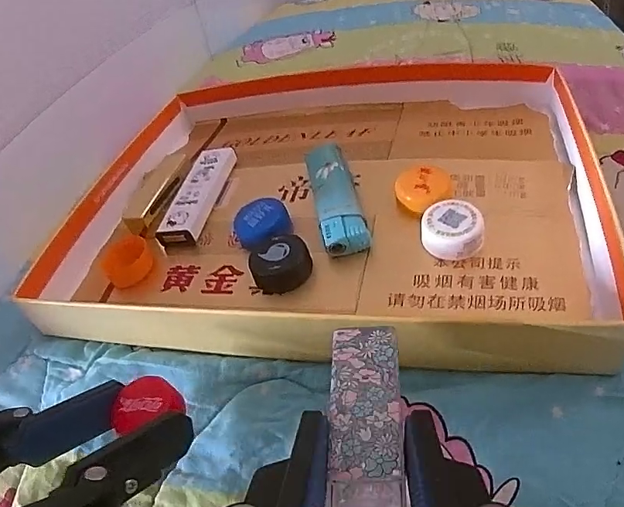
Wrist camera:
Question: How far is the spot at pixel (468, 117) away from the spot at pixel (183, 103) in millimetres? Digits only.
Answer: 234

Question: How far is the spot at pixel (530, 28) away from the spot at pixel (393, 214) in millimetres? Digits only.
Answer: 365

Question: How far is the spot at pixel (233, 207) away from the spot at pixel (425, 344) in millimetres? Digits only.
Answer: 159

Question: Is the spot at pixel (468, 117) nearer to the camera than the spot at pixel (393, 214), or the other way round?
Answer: spot at pixel (393, 214)

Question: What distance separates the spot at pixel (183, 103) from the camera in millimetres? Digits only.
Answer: 385

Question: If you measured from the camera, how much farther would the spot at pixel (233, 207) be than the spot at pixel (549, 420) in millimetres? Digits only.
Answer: 135

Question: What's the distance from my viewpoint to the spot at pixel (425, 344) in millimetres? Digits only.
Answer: 166

